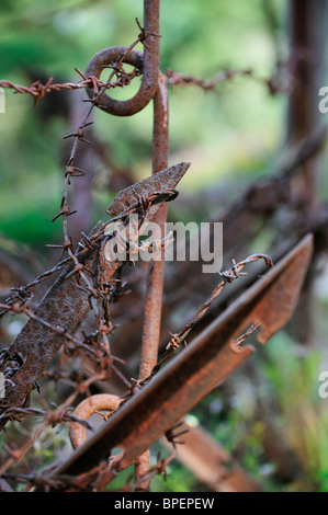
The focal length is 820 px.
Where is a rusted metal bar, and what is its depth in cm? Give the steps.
Pixel: (153, 266)
Opposite edges: (143, 490), (162, 76)
Size in pixels = √((162 − 143)² + (490 − 76)²) = 414 px
Real size ≈ 38.0 cm
Distance = focal length × real size / size in pixels = 820 × 38.0 / 414 = 75.3 cm
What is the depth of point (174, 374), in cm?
60.0
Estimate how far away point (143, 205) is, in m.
0.68
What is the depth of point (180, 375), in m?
0.60
